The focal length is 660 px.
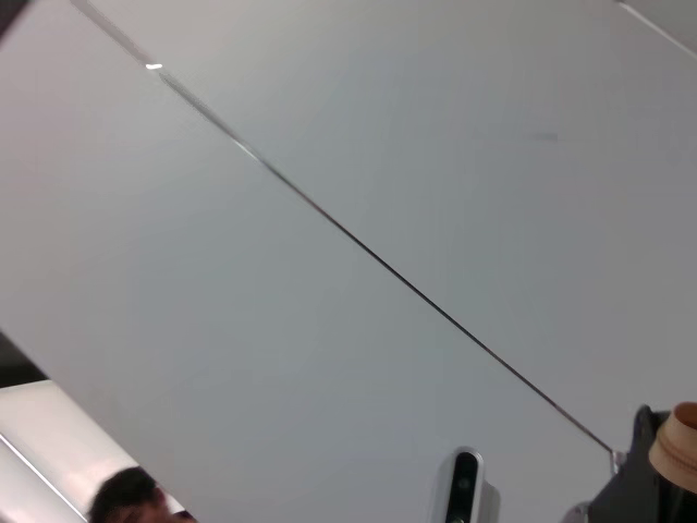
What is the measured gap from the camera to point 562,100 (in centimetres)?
76.2

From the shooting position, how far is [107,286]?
2.791ft

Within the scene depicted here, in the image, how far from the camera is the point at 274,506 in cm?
80.3

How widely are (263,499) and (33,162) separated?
0.525 meters

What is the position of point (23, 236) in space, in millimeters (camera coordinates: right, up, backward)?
(-434, 34, -870)

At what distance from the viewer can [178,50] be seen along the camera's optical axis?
845mm

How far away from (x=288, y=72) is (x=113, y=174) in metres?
0.260

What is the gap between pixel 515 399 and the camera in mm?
763

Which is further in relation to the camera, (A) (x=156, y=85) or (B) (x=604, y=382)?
(A) (x=156, y=85)

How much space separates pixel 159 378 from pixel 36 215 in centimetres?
27.0

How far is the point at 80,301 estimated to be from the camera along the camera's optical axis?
85.5cm

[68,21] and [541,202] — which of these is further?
[68,21]

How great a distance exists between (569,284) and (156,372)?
0.513 meters

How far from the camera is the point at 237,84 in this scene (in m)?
0.831

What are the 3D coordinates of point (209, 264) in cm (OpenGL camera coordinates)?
(-18.4, -0.1, -83.2)

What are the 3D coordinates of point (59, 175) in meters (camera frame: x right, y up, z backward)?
(-0.385, 0.113, -0.865)

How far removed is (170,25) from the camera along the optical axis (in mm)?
847

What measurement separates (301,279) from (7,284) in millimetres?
392

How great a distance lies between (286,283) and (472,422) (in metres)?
0.276

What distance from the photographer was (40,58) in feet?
2.882
